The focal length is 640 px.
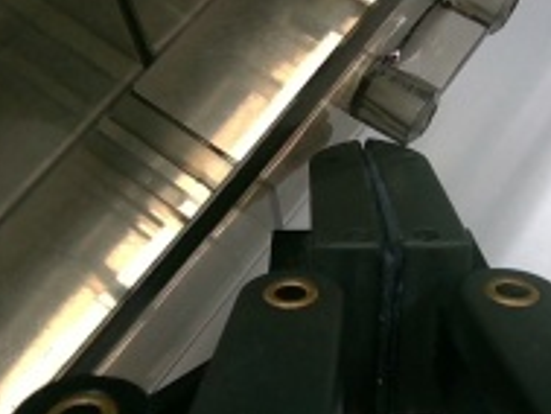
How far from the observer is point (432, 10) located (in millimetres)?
123

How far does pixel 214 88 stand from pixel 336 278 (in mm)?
85

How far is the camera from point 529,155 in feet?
0.498

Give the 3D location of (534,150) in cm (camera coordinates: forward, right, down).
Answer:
(15.2, 6.4, -1.4)

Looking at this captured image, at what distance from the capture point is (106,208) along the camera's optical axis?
0.143 metres

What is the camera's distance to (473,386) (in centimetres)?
7.1

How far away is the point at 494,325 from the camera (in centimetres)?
6.9

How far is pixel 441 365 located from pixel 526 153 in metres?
0.089

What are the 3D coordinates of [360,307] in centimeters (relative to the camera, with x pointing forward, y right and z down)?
(8.3, 1.1, 1.3)

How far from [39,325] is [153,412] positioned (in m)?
0.075

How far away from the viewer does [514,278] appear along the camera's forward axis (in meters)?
0.077

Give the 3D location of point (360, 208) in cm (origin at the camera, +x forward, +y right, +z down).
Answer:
(9.1, 1.2, 0.0)

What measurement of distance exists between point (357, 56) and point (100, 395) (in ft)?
0.220

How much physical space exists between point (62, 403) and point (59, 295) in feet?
0.245

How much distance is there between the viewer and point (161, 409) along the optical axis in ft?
0.213

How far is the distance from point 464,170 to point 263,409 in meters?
0.107

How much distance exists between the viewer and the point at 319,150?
0.112 m

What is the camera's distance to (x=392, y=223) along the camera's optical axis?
87mm
